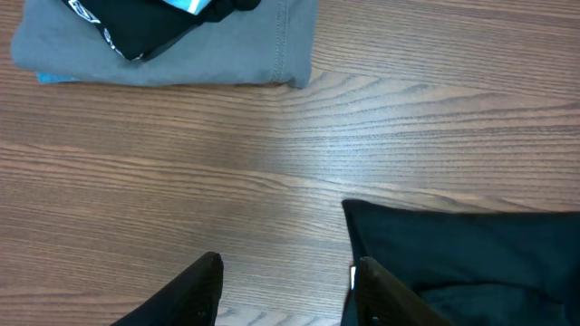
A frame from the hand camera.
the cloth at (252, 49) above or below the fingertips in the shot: above
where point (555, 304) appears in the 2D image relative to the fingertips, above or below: below
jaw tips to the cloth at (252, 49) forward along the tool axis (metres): 0.226
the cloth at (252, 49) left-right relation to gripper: left
